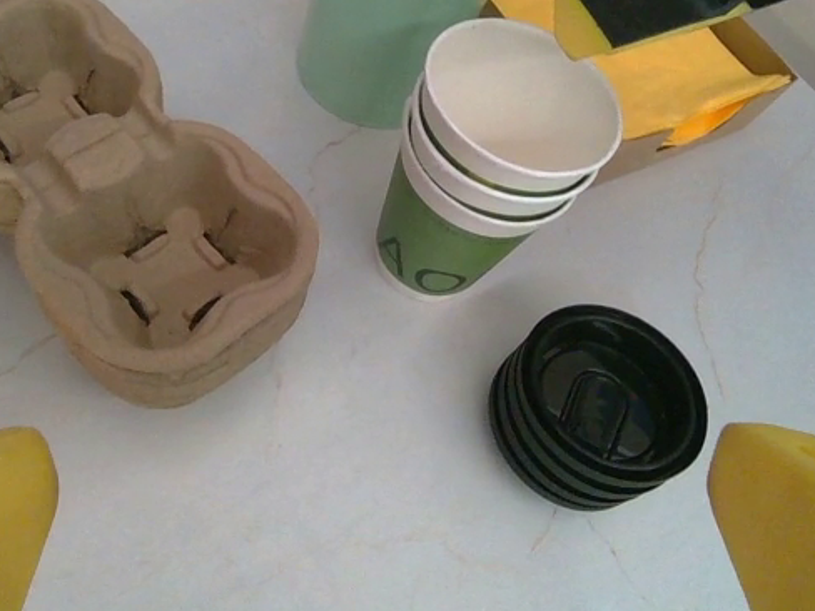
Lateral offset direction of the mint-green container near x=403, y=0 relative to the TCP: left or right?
Right for the mint-green container near x=403, y=0.
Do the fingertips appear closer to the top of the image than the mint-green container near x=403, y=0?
No.
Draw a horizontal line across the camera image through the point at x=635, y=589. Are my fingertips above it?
Yes.
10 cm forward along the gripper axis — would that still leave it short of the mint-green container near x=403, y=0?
yes
